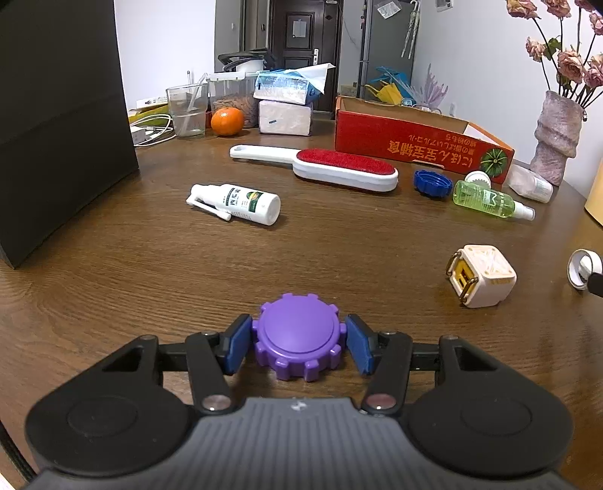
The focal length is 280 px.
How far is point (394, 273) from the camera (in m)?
0.216
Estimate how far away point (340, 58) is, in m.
3.732
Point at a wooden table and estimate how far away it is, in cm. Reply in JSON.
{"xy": [150, 271], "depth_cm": 20.3}
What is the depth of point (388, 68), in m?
2.424
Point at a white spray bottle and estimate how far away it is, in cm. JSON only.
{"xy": [237, 204], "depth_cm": 24.8}
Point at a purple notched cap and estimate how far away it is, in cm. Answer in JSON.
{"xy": [297, 336], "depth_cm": 13.7}
